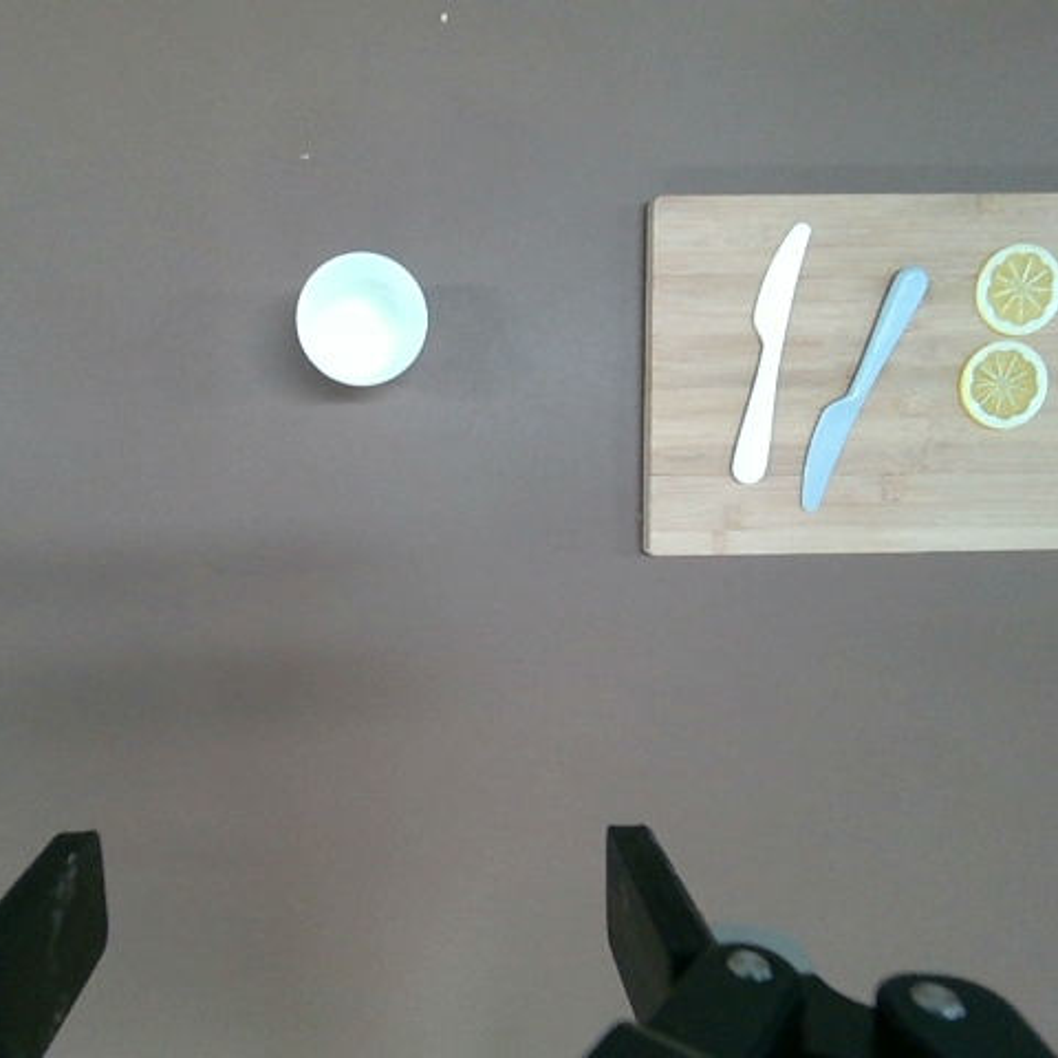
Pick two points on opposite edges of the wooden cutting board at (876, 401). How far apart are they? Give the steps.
Actual span ≈ 23.4 cm
Opposite edges: (876, 197), (876, 549)
Span in pixels = 549 − 197 = 352 px
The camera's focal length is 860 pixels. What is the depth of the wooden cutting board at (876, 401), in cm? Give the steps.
Distance from the camera = focal length × actual span / span in pixels = 860 × 23.4 / 352 = 57.2 cm
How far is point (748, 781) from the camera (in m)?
0.612
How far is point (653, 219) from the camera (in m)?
0.557
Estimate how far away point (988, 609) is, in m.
0.601
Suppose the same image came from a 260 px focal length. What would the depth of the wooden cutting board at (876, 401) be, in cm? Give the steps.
Distance from the camera = focal length × actual span / span in pixels = 260 × 23.4 / 352 = 17.3 cm
